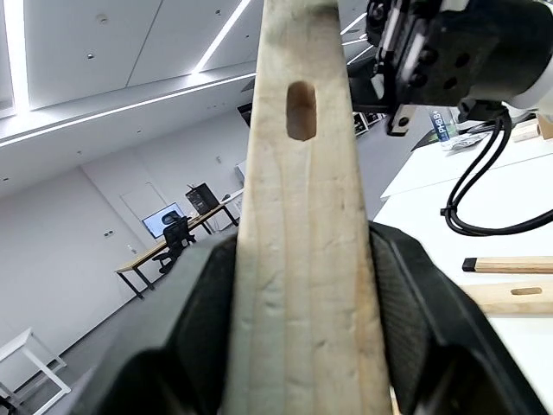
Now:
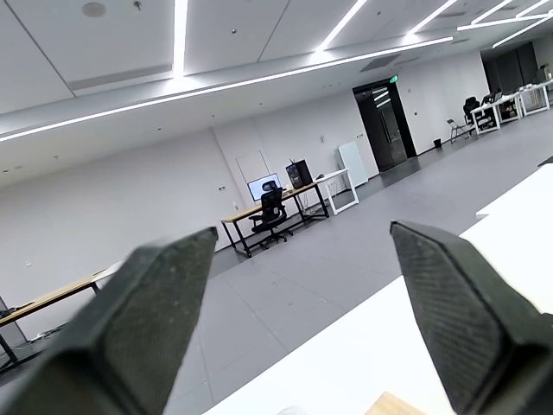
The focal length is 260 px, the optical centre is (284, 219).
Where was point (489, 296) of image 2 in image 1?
on the gripper
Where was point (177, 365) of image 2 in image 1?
on the gripper
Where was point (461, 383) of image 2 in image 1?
on the gripper
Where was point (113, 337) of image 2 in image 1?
on the gripper
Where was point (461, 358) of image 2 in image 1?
on the gripper
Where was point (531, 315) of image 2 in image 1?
on the gripper
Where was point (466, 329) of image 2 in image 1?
on the gripper
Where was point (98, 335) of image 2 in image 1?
on the gripper
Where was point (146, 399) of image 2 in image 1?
on the gripper
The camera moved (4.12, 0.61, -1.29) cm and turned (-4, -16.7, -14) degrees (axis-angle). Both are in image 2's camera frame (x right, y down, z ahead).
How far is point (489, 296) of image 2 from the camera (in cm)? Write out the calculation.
In image 1: it moves with the camera, so can't triangulate
Depth: about 5.2 cm
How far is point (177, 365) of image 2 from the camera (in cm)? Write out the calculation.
In image 1: it moves with the camera, so can't triangulate
Depth: about 7.3 cm
